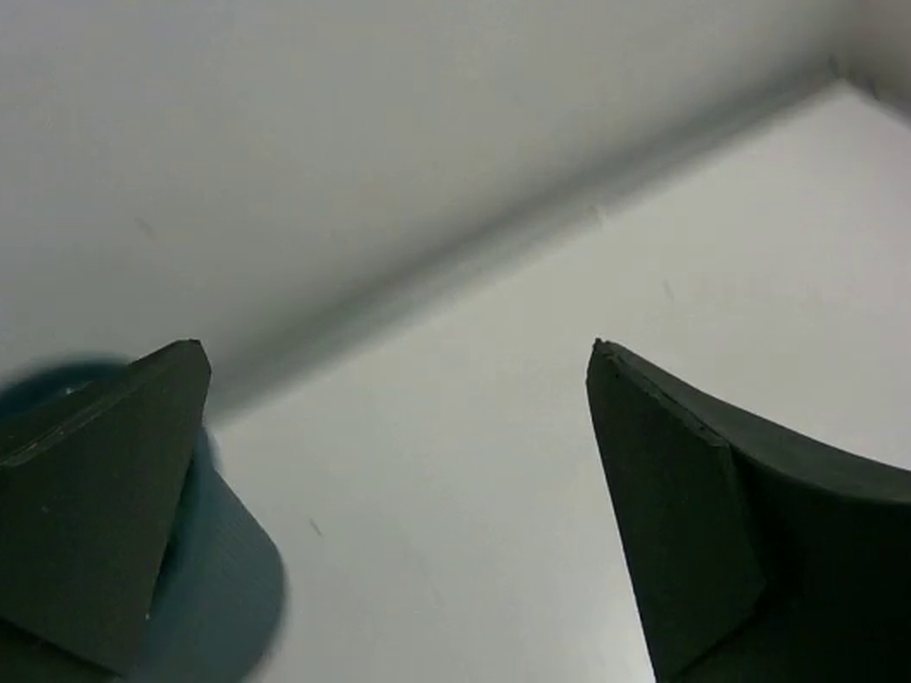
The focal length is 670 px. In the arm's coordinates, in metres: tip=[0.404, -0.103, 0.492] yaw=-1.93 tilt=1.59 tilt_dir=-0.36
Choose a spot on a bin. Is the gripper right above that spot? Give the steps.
Bin: at (234, 580)
Where the gripper would land: below the picture
Offset right in the picture ≈ -0.168 m
Offset up in the picture ≈ 0.048 m
Picture right, in the arm's axes = (cos(yaw), sin(yaw)) = (cos(-1.93), sin(-1.93)) = (-0.352, -0.936)
Picture up, in the arm's axes = (-sin(yaw), cos(yaw)) = (0.936, -0.352)
Move = offset right · picture right + offset up · picture up = -0.168 · (-0.352, -0.936) + 0.048 · (0.936, -0.352) = (0.104, 0.140) m
Goal = tip + move = (0.404, -0.103) + (0.104, 0.140) = (0.508, 0.037) m
Distance to move = √(0.104² + 0.140²) = 0.174 m
Lined up (within 0.02 m)? 0.174 ≥ 0.02, so no
